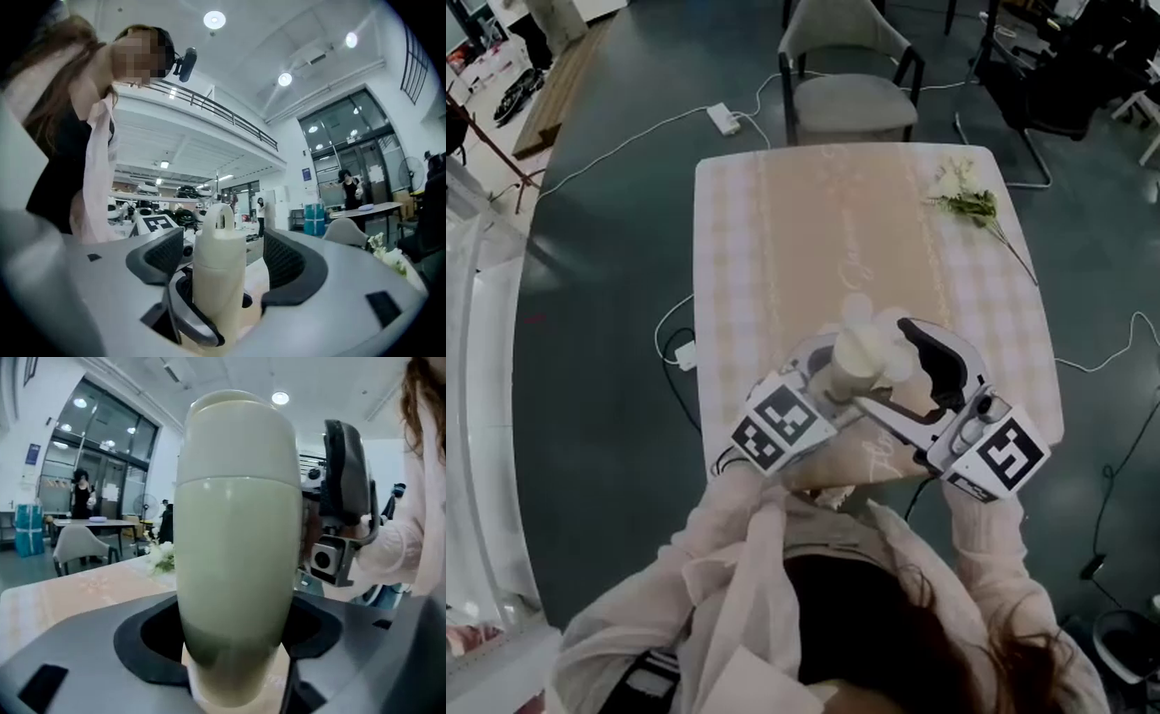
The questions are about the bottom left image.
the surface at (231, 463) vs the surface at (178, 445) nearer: The surface at (231, 463).
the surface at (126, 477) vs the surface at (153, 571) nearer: The surface at (153, 571).
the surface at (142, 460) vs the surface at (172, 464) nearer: The surface at (142, 460).
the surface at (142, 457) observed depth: 4.02m.
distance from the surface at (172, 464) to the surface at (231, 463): 6.27m.
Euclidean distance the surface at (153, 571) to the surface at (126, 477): 4.96m.
